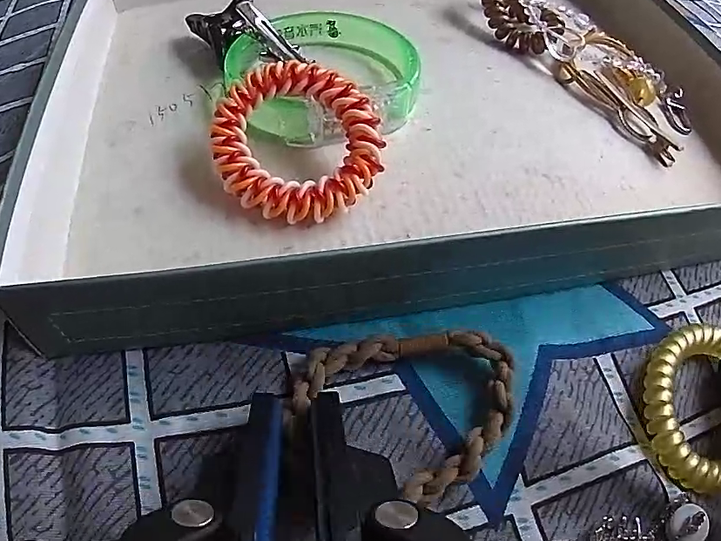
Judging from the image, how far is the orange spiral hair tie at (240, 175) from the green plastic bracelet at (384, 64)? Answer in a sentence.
The straight-line distance between the orange spiral hair tie at (240, 175) and the green plastic bracelet at (384, 64) is 3.7 inches.
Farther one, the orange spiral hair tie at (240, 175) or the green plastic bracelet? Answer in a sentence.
Checking the orange spiral hair tie at (240, 175) against the green plastic bracelet, the farther from the camera turns out to be the green plastic bracelet.
